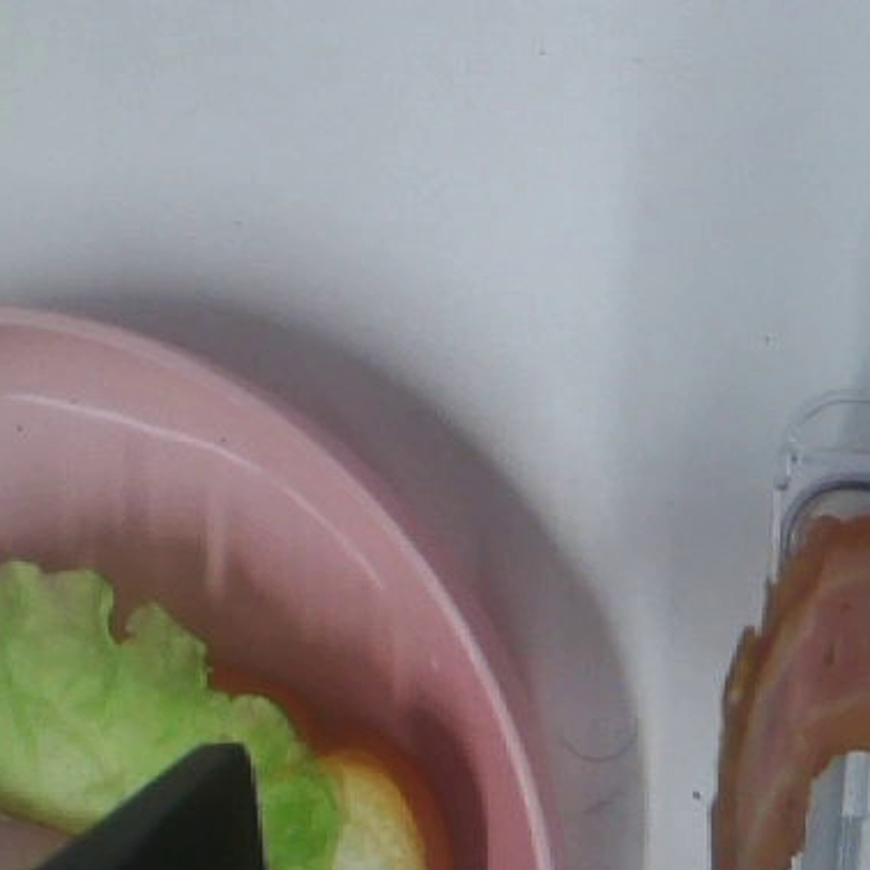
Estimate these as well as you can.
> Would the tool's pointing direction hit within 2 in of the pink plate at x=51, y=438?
No.
